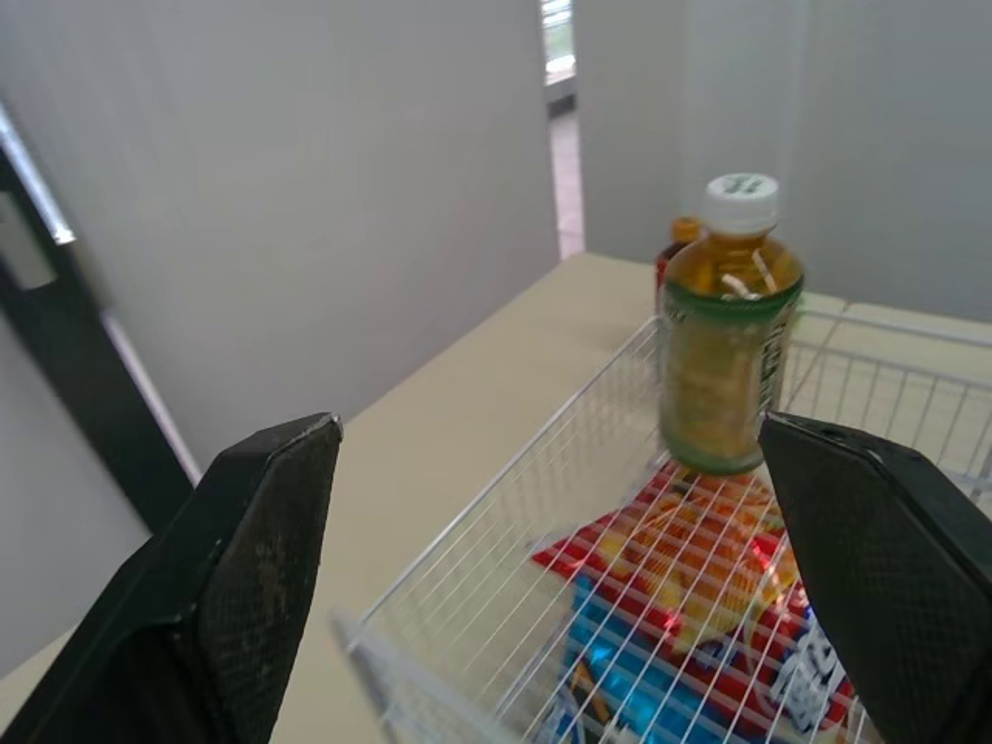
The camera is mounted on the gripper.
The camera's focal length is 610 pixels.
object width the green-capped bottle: 0.05 m
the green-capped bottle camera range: 0.26 m
